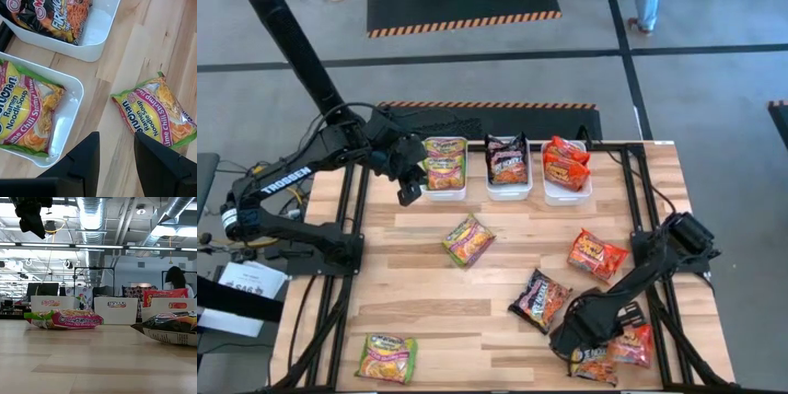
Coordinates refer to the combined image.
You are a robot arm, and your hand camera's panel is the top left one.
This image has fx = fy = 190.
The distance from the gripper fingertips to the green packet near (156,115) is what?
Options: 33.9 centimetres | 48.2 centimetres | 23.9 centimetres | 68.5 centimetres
23.9 centimetres

